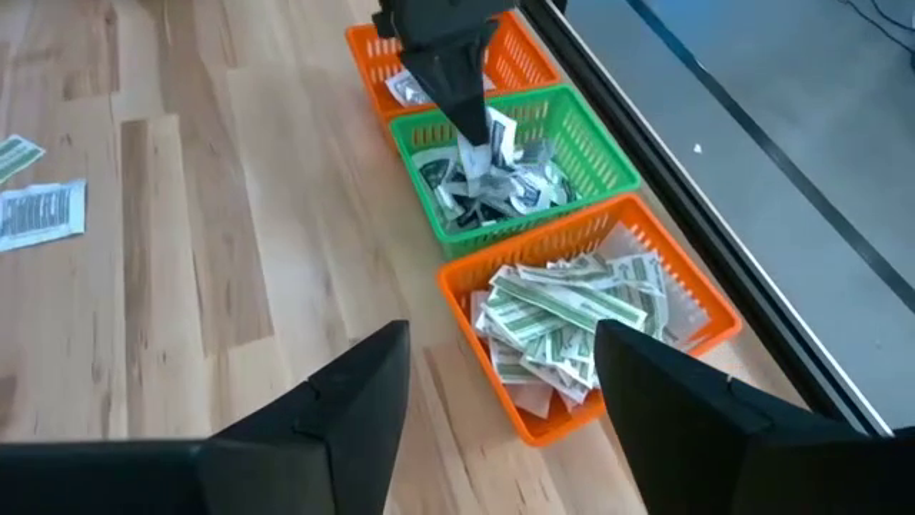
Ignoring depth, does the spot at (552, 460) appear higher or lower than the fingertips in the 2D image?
lower
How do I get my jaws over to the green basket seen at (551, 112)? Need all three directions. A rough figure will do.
right by 59mm, then up by 33mm, then forward by 305mm
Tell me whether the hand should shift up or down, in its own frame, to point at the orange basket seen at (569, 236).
down
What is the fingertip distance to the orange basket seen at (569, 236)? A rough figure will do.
approximately 215mm
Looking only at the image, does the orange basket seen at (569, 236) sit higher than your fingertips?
yes
